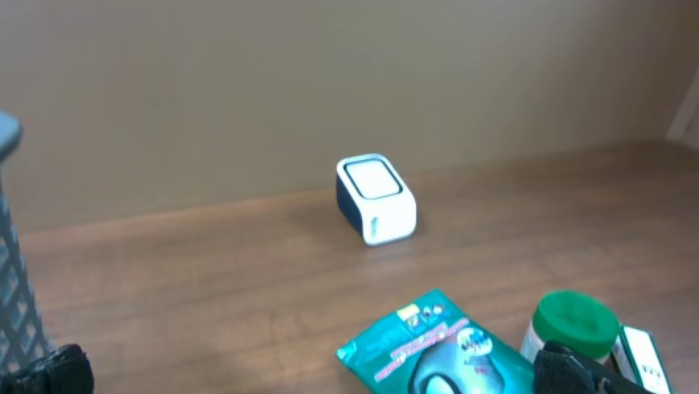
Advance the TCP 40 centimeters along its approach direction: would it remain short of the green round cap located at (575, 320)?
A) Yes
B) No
B
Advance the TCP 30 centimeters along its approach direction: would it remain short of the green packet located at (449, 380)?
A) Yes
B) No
B
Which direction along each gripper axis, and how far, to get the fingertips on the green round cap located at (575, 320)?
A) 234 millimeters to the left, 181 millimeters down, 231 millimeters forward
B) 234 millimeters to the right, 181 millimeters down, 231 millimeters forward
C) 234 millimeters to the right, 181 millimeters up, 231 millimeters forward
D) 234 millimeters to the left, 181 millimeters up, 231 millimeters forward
B
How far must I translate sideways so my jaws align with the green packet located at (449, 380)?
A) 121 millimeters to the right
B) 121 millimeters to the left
A
